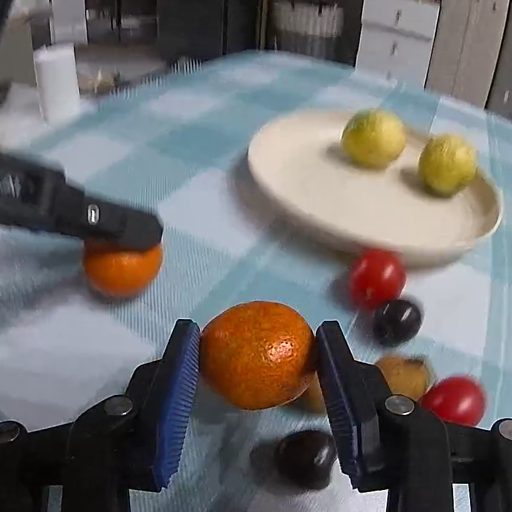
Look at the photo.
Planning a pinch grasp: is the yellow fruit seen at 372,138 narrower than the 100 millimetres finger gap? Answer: Yes
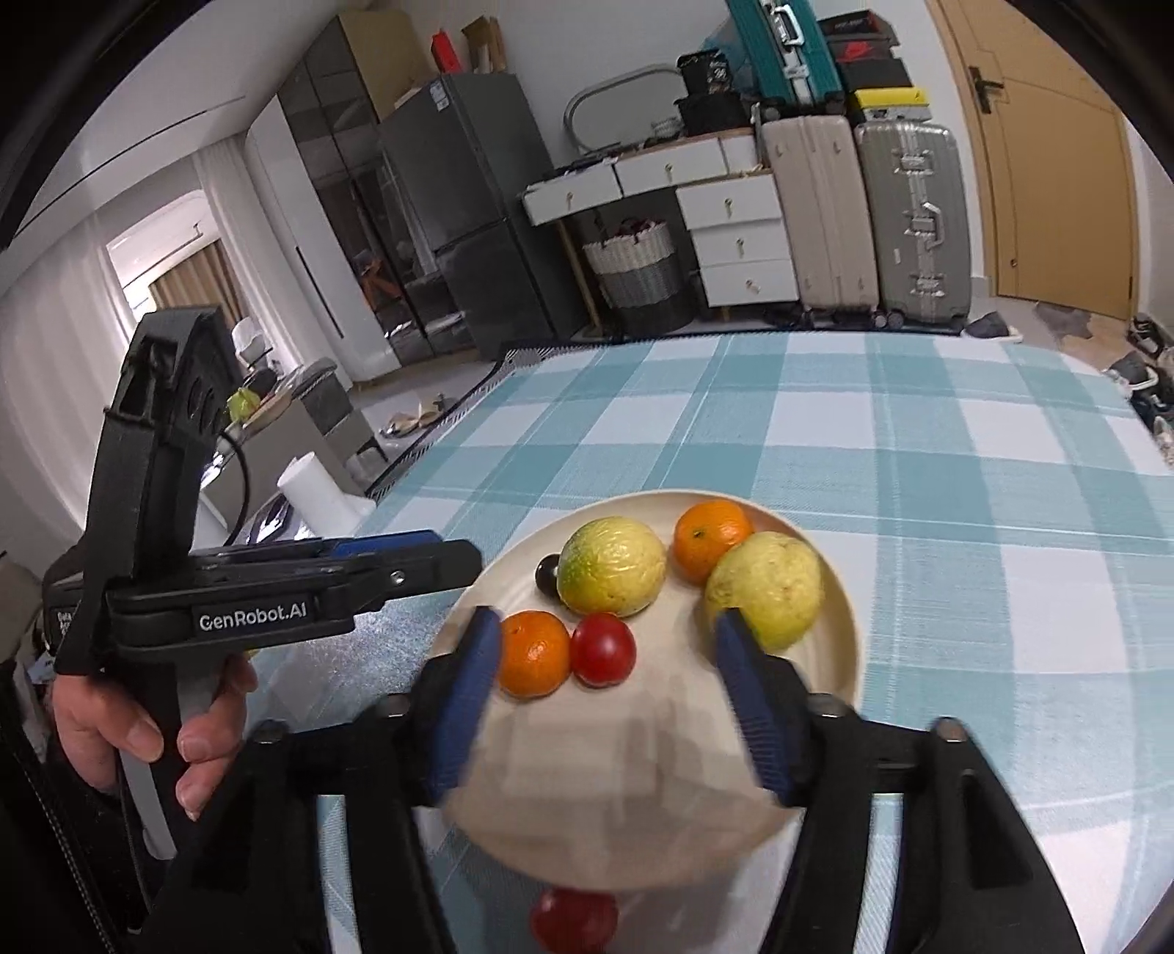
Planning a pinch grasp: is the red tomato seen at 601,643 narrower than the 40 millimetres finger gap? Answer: Yes
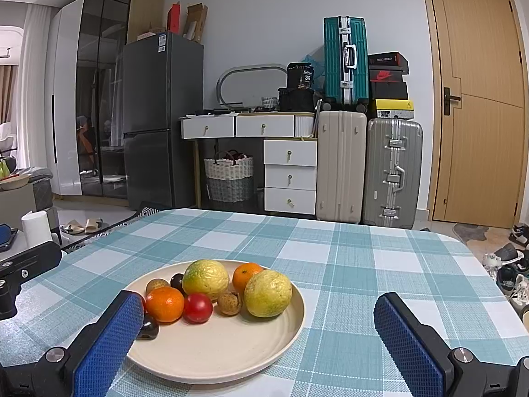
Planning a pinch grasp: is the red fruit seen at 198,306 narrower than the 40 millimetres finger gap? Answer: Yes
